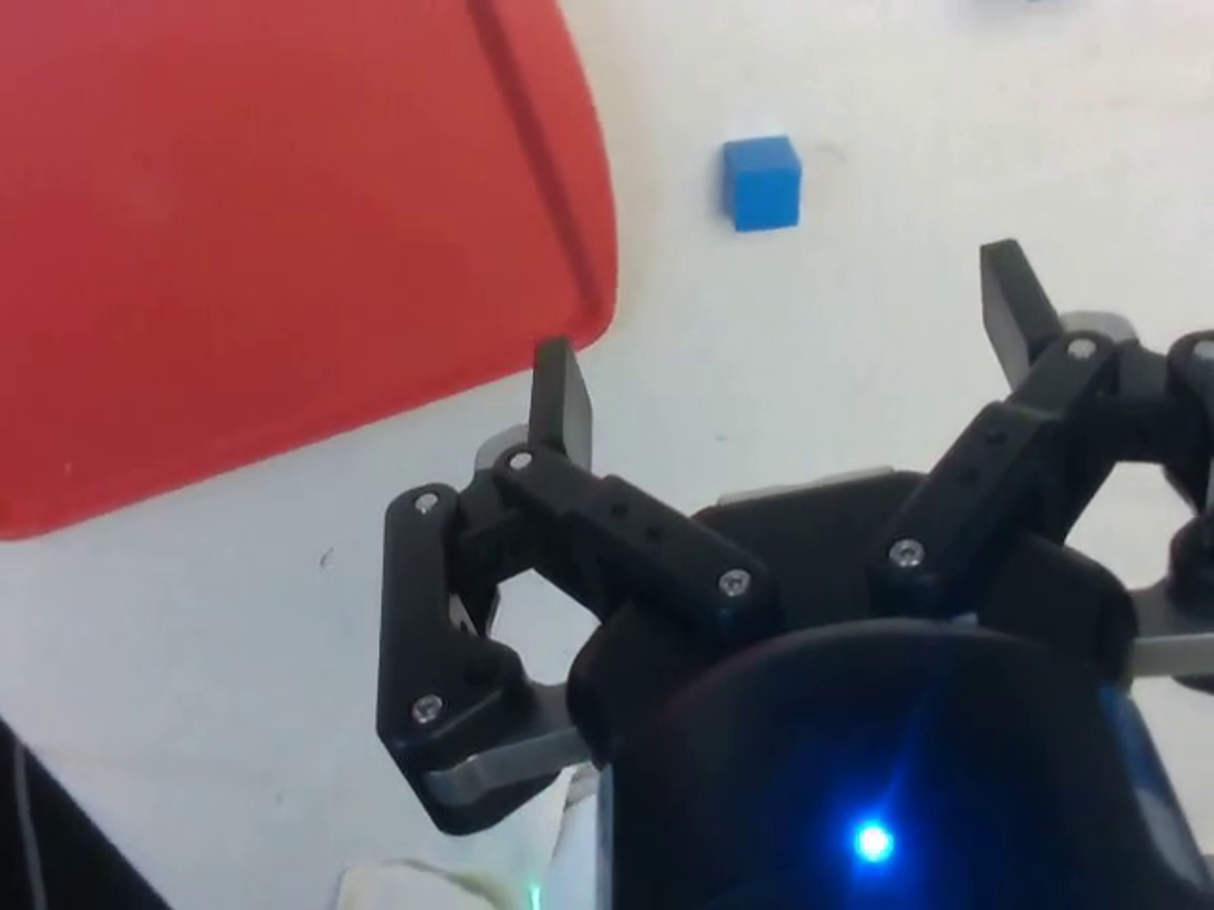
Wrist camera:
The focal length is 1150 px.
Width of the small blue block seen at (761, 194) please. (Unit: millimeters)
34 mm.

